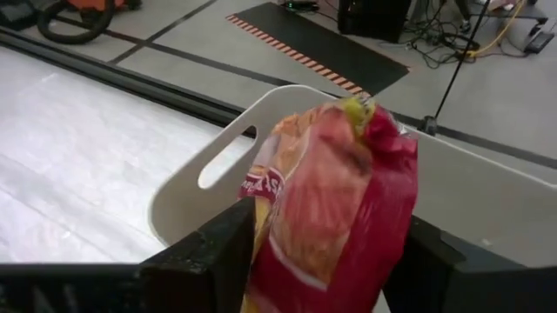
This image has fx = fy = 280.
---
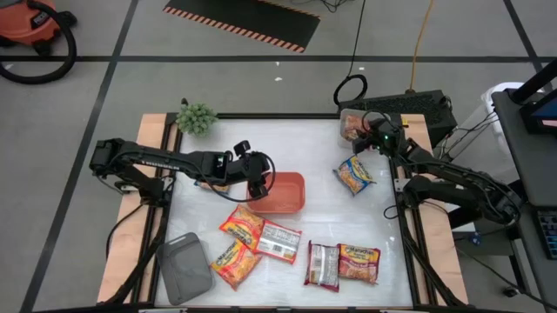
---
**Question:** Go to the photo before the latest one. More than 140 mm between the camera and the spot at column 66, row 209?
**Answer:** yep

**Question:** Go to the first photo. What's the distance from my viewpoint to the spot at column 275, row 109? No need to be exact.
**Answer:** 193 mm

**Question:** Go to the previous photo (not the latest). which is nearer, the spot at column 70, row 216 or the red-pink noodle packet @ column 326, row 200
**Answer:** the red-pink noodle packet @ column 326, row 200

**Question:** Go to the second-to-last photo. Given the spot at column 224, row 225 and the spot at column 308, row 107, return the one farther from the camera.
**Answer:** the spot at column 308, row 107

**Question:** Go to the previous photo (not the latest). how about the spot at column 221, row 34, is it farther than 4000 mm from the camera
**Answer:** nope

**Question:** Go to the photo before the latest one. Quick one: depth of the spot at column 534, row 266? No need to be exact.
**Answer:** 153 mm

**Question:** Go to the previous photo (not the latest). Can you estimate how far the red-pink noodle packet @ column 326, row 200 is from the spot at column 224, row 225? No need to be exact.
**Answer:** 29 mm

